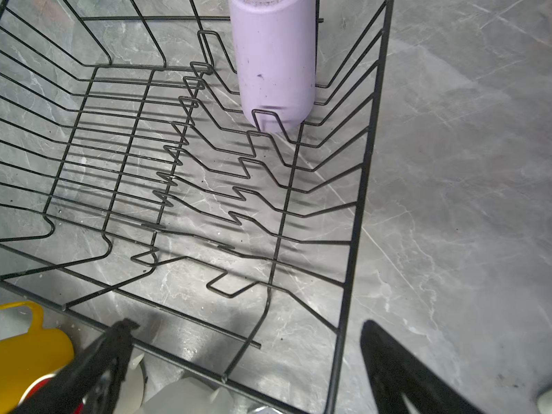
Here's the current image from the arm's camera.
How far in front of the tool tip does the dish rack at (150, 212) sit along the tool axis, ignoring sideways offset?
a. 9.9cm
b. 21.5cm
b
Left or right of the gripper: the dish rack at (150, 212)?
a. right
b. left
b
